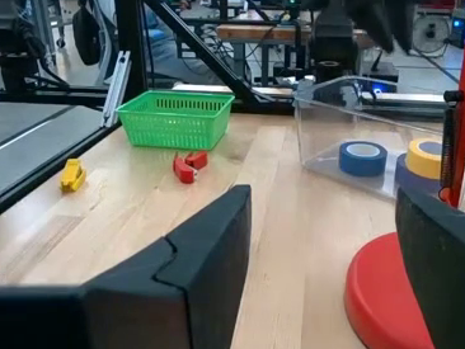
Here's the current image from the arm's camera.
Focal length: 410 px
If the camera pans left, does the blue tape roll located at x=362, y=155 leave the frame later or earlier than whatever is at the centre right now?
earlier
To fix the centring error on the blue tape roll, should the camera be rotated left or right?
right
